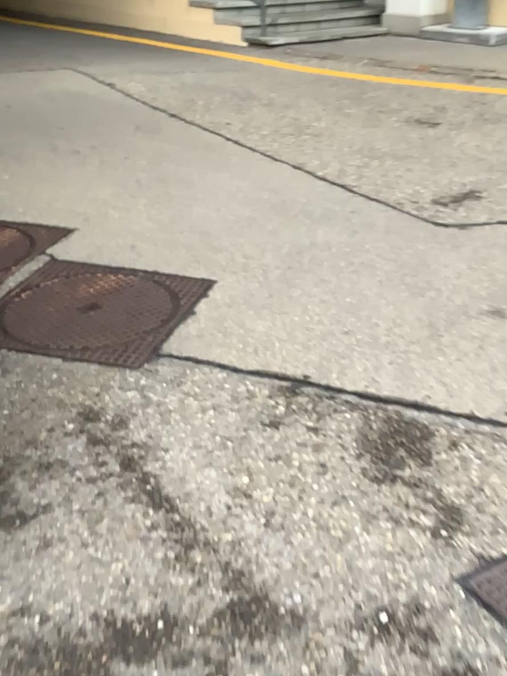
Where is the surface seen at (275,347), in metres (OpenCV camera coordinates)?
(0.07, 0.03, 2.99)

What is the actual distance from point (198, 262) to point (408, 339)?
1.01 metres

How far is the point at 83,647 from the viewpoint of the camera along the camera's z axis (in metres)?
1.86

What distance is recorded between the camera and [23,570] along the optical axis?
2.07 metres

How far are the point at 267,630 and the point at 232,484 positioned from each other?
1.70 feet

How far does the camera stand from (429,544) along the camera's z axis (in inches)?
83.6

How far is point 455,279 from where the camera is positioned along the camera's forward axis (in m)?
3.51

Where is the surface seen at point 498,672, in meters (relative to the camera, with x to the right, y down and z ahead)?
(0.48, 0.65, 1.77)

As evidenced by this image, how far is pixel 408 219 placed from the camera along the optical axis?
13.6 feet

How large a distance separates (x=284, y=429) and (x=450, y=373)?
0.60 m

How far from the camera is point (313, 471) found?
2396mm

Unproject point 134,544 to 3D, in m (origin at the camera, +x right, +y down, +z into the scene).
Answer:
(-0.27, 0.48, 2.14)

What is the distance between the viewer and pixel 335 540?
214cm

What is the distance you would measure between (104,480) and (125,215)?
6.54 ft

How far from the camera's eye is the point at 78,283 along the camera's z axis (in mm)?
3449

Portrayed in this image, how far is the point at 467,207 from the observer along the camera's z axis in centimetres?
430
